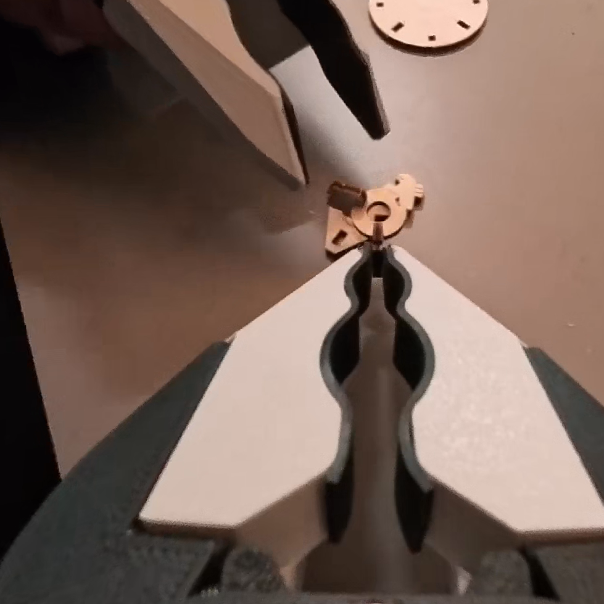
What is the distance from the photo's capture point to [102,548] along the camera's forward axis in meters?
0.067

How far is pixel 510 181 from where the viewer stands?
7.02 inches

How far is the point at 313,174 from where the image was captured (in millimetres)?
193

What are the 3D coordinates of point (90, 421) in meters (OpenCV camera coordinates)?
(-0.064, 0.038, 0.170)

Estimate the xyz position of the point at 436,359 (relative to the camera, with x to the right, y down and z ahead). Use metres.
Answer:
(0.026, 0.011, 0.089)

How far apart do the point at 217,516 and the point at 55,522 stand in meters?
0.021

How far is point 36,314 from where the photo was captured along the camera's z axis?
18.8 centimetres

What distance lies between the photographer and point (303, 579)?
142 mm

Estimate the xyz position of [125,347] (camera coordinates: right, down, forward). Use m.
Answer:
(-0.056, 0.015, 0.178)

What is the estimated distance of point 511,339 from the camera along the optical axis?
3.59 inches

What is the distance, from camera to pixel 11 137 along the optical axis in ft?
0.722

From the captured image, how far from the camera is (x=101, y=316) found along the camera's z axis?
184 mm

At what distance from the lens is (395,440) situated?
152 mm
